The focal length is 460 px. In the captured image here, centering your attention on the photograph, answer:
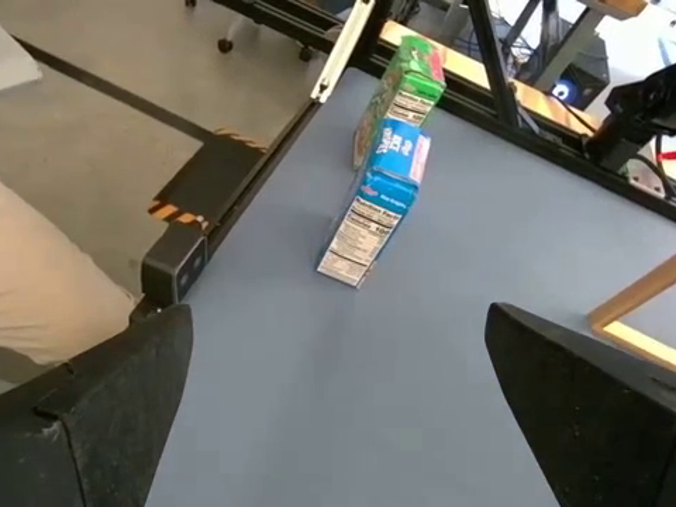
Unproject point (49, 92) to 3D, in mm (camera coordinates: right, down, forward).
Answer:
(-1029, -577, 1563)

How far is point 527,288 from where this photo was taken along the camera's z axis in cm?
48.0

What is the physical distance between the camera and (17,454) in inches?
1.90

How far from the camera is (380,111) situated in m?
0.466

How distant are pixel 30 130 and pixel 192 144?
52.2 cm

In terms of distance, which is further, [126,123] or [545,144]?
[126,123]

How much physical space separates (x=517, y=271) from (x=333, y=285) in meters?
0.210

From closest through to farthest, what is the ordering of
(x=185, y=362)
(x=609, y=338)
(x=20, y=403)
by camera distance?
(x=20, y=403)
(x=185, y=362)
(x=609, y=338)

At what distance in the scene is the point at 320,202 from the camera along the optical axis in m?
0.458

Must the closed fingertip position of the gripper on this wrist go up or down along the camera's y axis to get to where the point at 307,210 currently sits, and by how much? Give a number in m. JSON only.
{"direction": "up", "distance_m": 0.061}

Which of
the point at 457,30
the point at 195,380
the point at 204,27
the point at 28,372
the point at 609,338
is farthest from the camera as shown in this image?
the point at 457,30

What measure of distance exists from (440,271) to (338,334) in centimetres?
13.6

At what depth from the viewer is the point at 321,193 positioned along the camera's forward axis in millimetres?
466

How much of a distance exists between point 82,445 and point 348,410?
0.296 meters

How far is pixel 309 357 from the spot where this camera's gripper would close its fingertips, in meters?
0.254

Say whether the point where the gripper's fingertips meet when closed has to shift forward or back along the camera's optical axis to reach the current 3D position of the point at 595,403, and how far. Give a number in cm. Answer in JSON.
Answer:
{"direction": "back", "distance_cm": 3.3}

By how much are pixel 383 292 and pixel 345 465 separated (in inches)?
6.07

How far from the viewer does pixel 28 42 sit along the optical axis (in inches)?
66.50

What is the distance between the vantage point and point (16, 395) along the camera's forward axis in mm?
62

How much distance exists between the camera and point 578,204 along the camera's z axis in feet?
1.983

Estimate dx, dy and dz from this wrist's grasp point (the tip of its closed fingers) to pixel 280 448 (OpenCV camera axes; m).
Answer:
(-0.041, 0.112, 0.197)

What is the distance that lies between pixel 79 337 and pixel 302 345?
1.209 ft

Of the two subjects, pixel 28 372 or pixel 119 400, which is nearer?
pixel 119 400

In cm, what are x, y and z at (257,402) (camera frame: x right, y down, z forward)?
(-5.8, 10.5, 32.0)

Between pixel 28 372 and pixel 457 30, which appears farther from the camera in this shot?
pixel 457 30

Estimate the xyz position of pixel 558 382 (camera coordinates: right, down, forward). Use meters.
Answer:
(0.039, 0.023, 0.085)

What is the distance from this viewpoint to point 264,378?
13.09 inches
